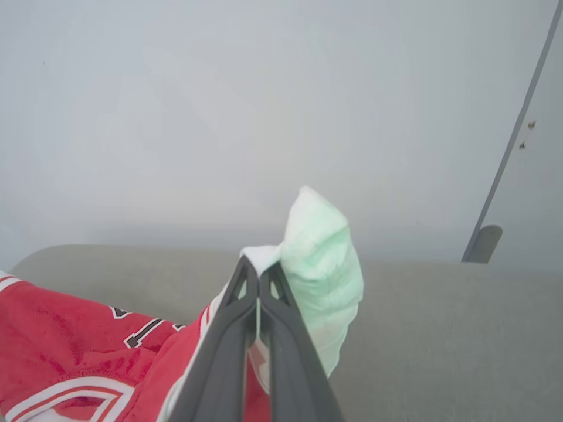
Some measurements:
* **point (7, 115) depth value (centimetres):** 54.7
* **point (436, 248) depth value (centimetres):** 63.3
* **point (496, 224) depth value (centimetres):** 58.8
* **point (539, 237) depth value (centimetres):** 57.6
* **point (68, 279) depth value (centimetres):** 48.4
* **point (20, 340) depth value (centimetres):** 21.7
